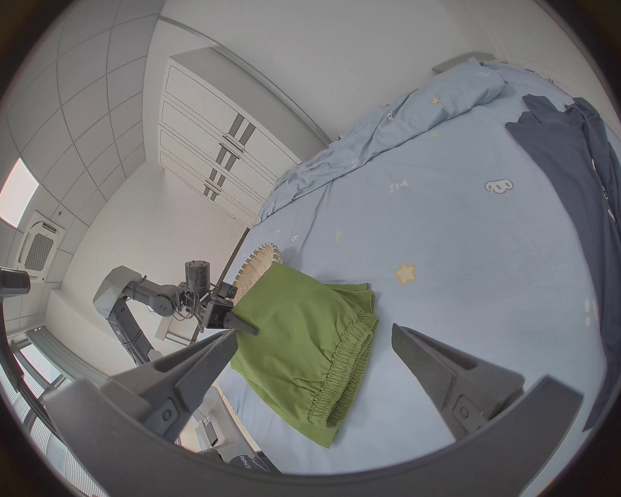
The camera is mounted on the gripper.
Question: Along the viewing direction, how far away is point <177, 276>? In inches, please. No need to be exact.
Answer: 103 in.

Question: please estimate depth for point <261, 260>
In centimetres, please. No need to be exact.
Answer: 65 cm.

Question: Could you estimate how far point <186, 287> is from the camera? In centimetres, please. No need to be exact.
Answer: 33 cm.

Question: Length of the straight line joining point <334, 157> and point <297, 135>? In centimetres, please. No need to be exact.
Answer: 92 cm.

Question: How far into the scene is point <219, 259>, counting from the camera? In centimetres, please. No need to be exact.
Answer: 295 cm.

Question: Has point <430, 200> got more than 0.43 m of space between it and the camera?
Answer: No.

